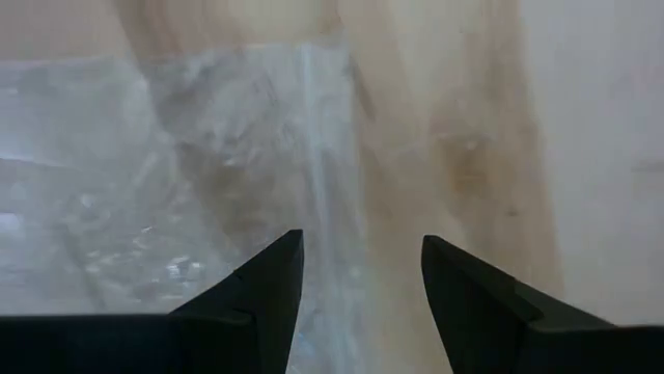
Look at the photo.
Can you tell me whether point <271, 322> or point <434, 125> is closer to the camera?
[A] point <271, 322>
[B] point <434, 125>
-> A
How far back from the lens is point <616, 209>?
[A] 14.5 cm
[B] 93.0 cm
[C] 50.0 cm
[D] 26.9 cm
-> A
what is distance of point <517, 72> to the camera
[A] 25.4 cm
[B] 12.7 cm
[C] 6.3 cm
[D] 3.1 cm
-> B
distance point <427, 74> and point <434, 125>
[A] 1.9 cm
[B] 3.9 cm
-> A
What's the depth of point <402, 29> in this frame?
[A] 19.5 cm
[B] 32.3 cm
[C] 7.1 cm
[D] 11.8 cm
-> D
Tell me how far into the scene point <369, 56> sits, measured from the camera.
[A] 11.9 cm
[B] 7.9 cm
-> A
